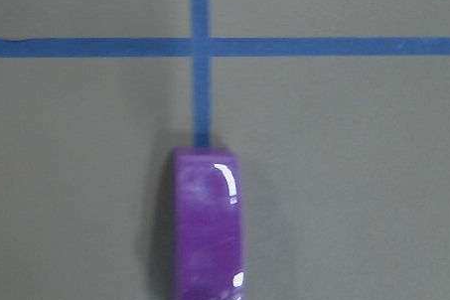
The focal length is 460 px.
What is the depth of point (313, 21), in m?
0.27
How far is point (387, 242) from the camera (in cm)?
26.4
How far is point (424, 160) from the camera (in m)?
0.27
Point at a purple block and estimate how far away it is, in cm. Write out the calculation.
Pixel: (209, 256)
Edges: (175, 234), (240, 234)
Size in the image = 240 − 175 = 65 px
Real size ≈ 3.1 cm
Depth = focal length × real size / size in the image = 460 × 3.1 / 65 = 21.9 cm
